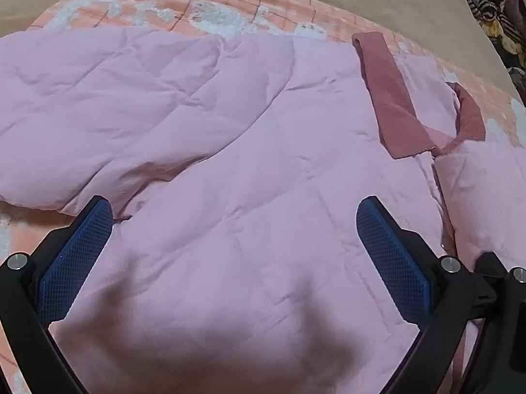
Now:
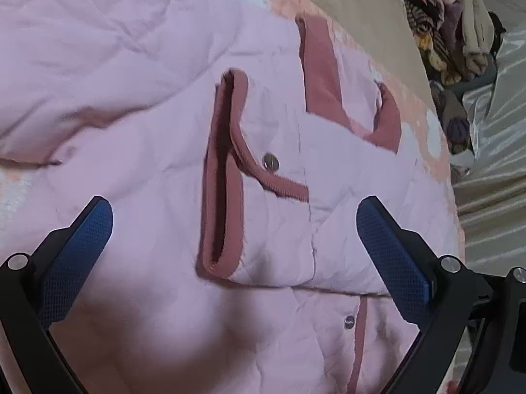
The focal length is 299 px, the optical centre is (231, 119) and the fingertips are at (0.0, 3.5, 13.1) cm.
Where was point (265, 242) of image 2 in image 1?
[340, 268]
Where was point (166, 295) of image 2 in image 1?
[233, 333]
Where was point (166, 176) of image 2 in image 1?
[235, 218]
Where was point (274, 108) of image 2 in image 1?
[342, 134]
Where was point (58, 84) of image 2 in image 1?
[118, 146]
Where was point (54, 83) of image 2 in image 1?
[114, 146]
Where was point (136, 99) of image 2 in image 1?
[196, 149]
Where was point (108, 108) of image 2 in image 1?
[168, 161]
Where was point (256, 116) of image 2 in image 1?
[323, 146]
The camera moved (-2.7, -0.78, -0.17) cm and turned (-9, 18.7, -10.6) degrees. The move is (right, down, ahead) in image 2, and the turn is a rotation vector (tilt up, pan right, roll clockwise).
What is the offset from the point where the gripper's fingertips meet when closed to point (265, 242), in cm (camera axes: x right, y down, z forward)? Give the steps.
Match in image 1: (340, 268)
Lens distortion: too large to triangulate
Depth by eye: about 17.6 cm
Right of the camera: about 2.1 cm
Down from the camera: about 7.7 cm
Offset = (right, down, depth) - fingertips = (2.1, 7.7, 17.6) - (0.0, 3.5, 13.1) = (2.1, 4.2, 4.5) cm
Is that point where the fingertips would close? no
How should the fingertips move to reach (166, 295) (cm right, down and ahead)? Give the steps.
Match in image 1: (233, 333)
Lens distortion: too large to triangulate
Depth by eye: about 14.9 cm
Right of the camera: about -3.8 cm
Down from the camera: about 10.2 cm
Offset = (right, down, depth) - fingertips = (-3.8, 10.2, 14.9) - (0.0, 3.5, 13.1) = (-3.8, 6.7, 1.8) cm
Is that point where the fingertips would close? no
